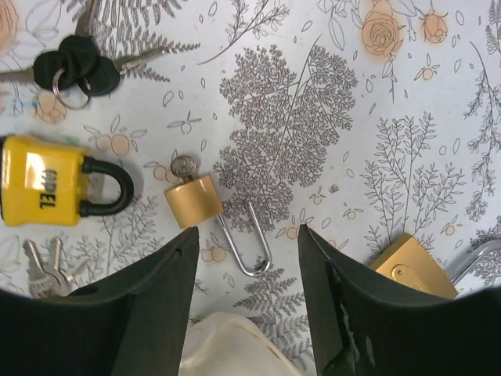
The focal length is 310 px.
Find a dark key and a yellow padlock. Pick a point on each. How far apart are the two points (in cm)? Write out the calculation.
Dark key: pixel (81, 47), depth ≈ 17.0 cm
Yellow padlock: pixel (44, 174), depth ≈ 15.9 cm
Offset across the image ≈ 7.3 cm
Depth offset = 17.0 - 15.9 = 1.1 cm
Straight-line distance = sqrt(offset across the image^2 + depth offset^2) = sqrt(7.3^2 + 1.1^2) = 7.4 cm
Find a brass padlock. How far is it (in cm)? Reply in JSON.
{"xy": [405, 262], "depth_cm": 21.4}
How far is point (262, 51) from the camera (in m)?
0.192
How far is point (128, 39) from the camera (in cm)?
17.9
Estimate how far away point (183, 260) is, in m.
0.118
